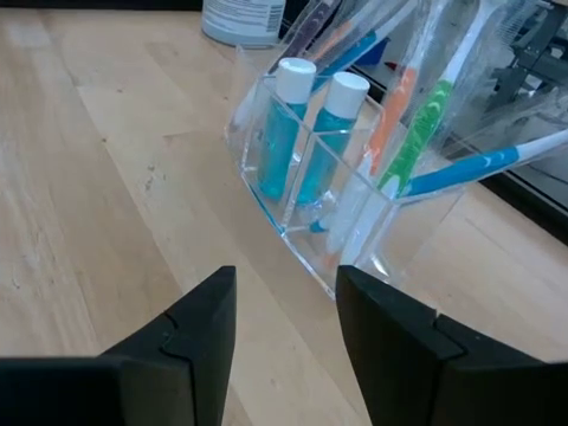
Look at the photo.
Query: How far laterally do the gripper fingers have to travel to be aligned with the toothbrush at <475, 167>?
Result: 9.8 cm right.
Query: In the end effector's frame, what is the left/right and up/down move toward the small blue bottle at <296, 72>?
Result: 1.7 cm right; 5.5 cm up.
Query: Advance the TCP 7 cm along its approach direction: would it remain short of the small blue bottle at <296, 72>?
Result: Yes.
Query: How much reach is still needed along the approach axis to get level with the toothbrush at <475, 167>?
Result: 8.3 cm.
